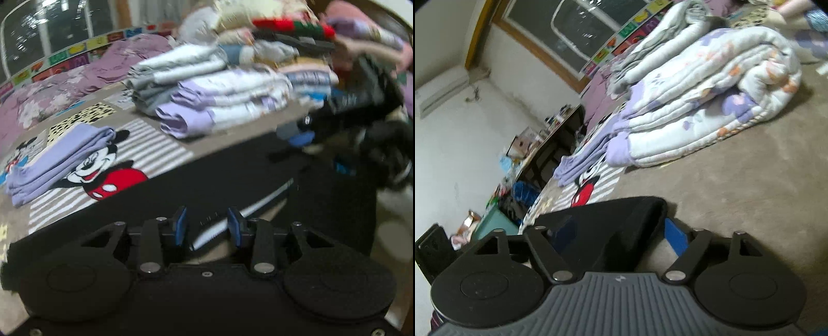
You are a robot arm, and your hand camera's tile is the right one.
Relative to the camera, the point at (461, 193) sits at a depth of 130.3 centimeters.
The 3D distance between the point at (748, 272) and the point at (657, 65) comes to 29.7 centimeters.
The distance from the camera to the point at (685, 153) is 19.1 centimeters.
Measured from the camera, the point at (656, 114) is 19.3 centimeters away.
